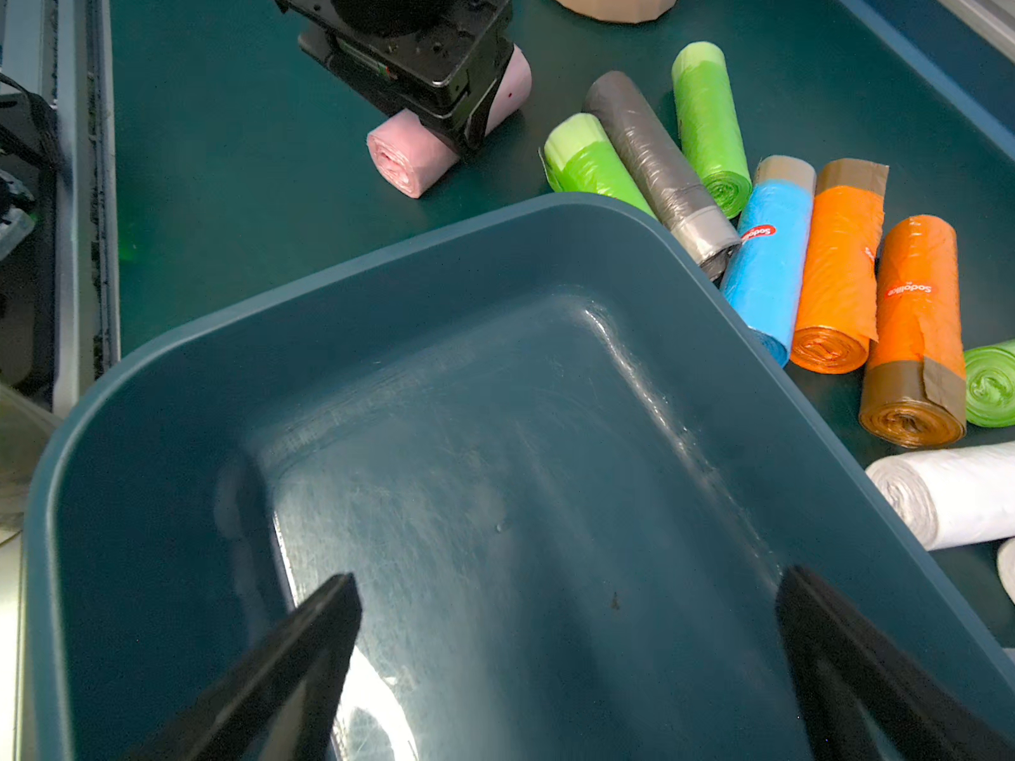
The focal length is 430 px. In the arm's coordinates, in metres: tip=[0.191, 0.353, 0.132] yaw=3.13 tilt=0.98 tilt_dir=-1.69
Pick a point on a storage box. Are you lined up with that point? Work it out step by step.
Storage box: pixel (503, 427)
Where the gripper would land if lowered vertically: (523, 613)
Error right in the image ≈ -0.015 m
Error up in the image ≈ 0.081 m
Image right, in the arm's axes = (cos(yaw), sin(yaw)) = (cos(3.13), sin(3.13)) = (-1.000, 0.012)
Image up, in the arm's axes = (-sin(yaw), cos(yaw)) = (-0.012, -1.000)
Move = error right × image right + error up × image up = -0.015 × (-1.000, 0.012) + 0.081 × (-0.012, -1.000) = (0.014, -0.081) m
Target = tip + move = (0.191, 0.353) + (0.014, -0.081) = (0.205, 0.272) m
Length of the move = √(0.014² + (-0.081)²) = 0.082 m
Lined up (within 0.02 m)? 0.082 ≥ 0.02, so no
